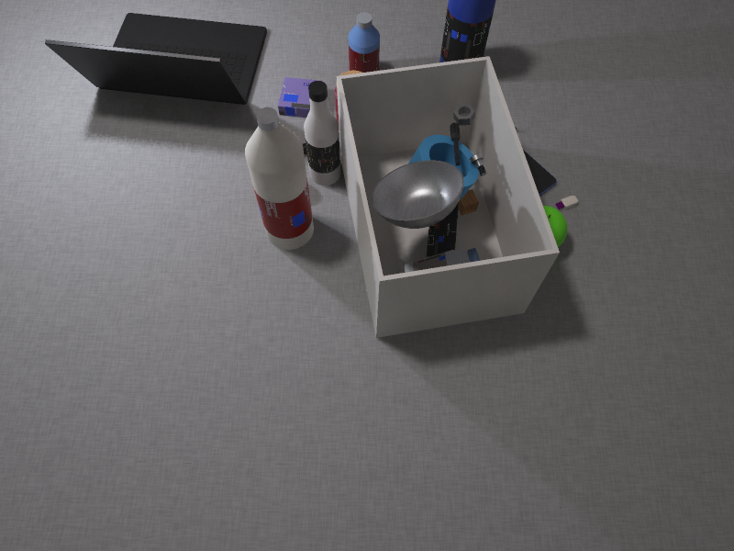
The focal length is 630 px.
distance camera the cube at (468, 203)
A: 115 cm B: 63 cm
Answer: A: 115 cm
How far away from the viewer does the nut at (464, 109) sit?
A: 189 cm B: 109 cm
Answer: B: 109 cm
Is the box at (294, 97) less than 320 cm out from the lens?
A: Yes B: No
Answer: A: Yes
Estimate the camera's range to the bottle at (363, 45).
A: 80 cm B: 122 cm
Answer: B: 122 cm
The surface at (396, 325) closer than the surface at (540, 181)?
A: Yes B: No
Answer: A: Yes
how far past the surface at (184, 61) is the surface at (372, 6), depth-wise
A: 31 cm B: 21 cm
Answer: A: 31 cm
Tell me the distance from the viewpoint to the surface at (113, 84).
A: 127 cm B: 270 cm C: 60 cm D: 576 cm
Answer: A: 127 cm
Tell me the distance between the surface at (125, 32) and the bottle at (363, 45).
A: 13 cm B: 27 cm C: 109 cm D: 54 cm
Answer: D: 54 cm
